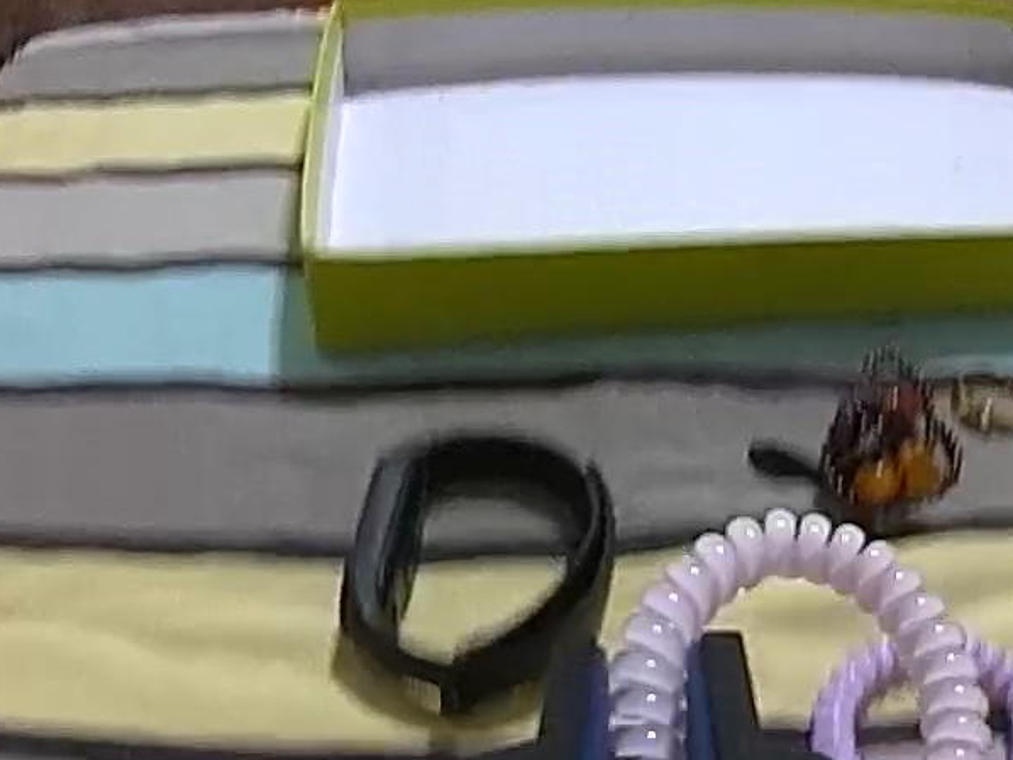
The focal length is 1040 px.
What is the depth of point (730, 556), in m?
0.139
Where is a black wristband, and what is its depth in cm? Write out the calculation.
Pixel: (434, 468)
Opposite edges: (354, 541), (602, 608)
Span in pixels = sqrt((602 - 354)**2 + (608 - 541)**2) = 257 px
True span ~ 5.2 cm
Distance = focal length * true span / span in pixels = 1040 * 5.2 / 257 = 21.0 cm
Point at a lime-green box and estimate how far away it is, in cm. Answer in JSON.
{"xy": [519, 154], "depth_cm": 33.0}
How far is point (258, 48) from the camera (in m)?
0.375
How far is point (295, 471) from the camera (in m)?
0.233
